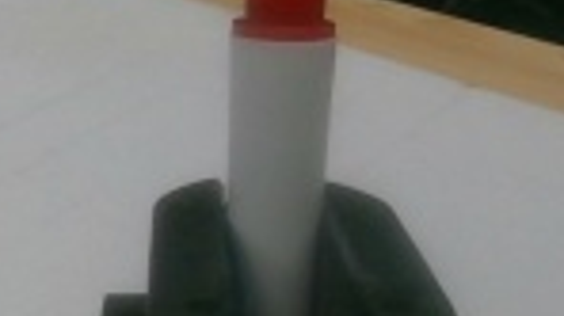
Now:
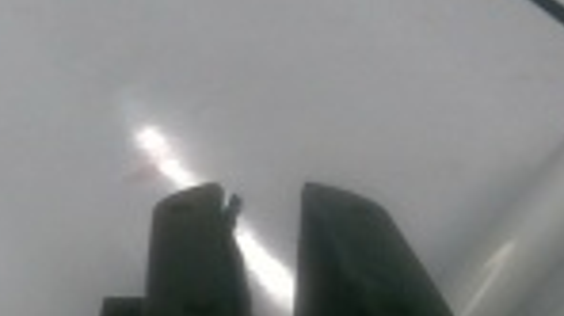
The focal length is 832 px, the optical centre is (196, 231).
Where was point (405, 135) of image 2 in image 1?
out of view
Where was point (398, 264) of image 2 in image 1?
on the gripper
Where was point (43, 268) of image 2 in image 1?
out of view
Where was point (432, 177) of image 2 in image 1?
out of view
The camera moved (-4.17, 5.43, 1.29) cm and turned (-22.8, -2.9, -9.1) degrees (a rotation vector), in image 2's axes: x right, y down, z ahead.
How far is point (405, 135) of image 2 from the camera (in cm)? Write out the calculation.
Same point in image 1: out of view, so can't triangulate
Estimated depth ≈ 13.8 cm
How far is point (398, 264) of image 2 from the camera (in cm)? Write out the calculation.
Same point in image 1: it moves with the camera, so can't triangulate
Estimated depth ≈ 8.3 cm
